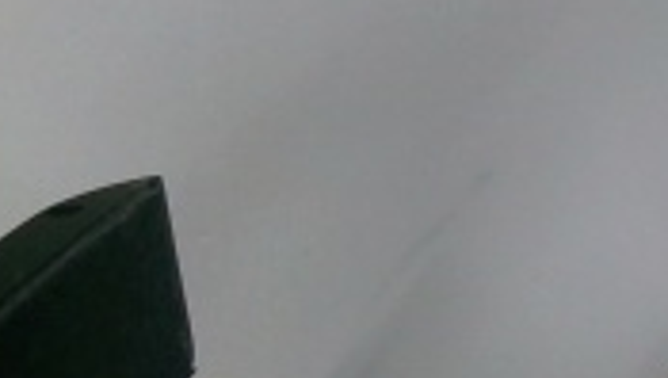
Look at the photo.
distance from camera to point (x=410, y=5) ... 0.161 metres
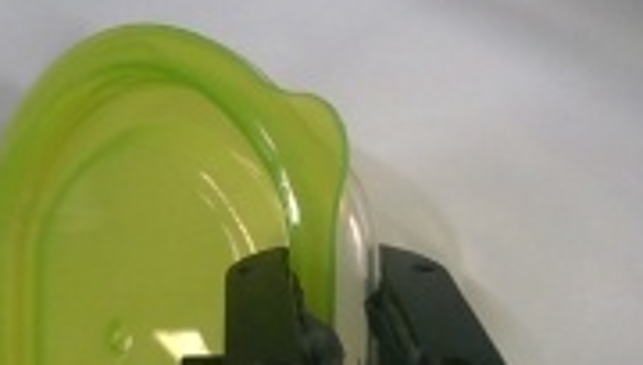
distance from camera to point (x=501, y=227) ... 0.177 metres
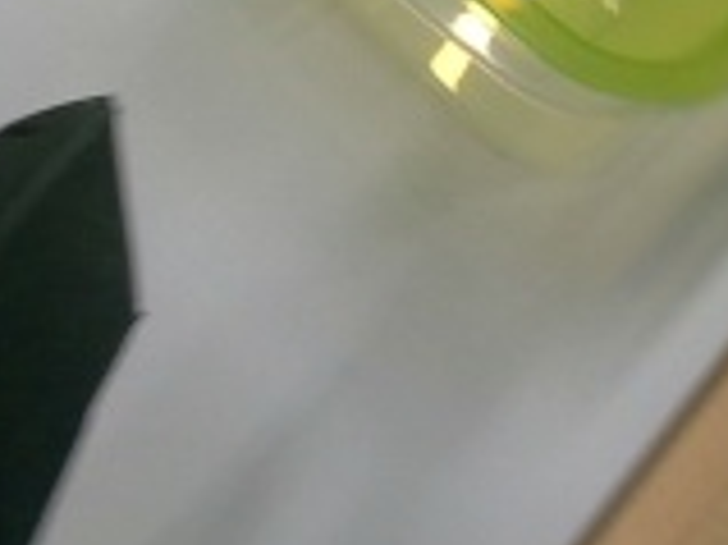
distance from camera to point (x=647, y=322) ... 0.179 metres
